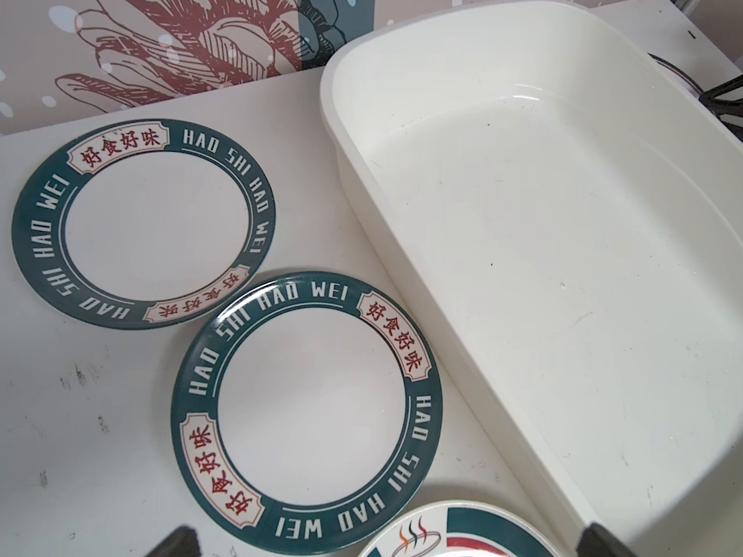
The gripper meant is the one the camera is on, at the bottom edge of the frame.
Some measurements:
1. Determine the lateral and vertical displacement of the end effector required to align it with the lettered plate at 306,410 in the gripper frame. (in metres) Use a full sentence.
The sideways and vertical offset from the gripper's axis to the lettered plate at 306,410 is 0.056 metres left and 0.089 metres down.
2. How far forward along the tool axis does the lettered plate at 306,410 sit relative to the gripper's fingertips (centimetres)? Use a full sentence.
To be level with the lettered plate at 306,410, the gripper must still advance 15.6 centimetres.
